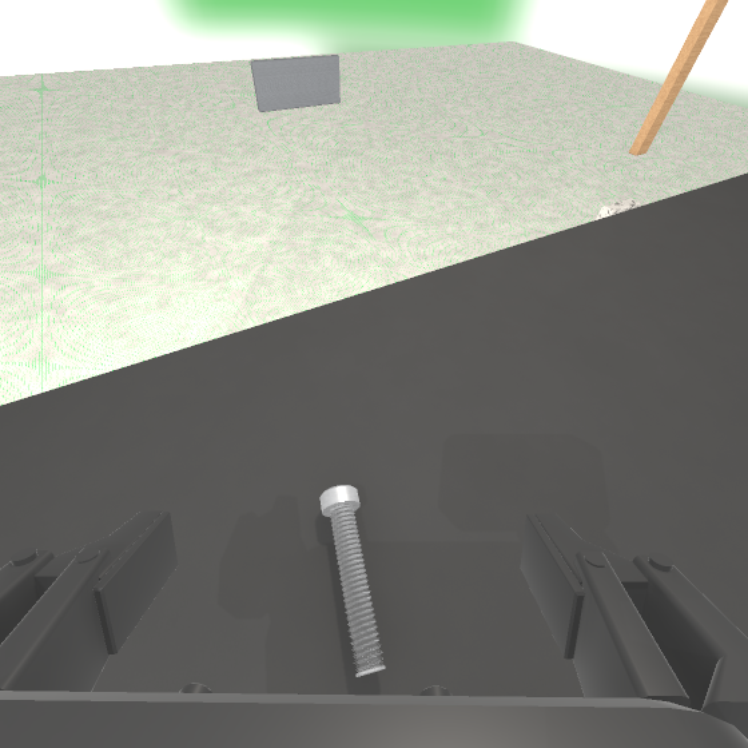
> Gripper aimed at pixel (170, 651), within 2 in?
No.
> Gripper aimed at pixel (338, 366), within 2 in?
Yes.
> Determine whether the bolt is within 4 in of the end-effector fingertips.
Yes.
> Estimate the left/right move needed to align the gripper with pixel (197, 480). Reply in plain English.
Maybe 3.4 in left.
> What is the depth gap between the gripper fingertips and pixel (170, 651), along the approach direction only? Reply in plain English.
Around 0.9 in to go.
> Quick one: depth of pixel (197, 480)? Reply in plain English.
7.8 in, roughly.
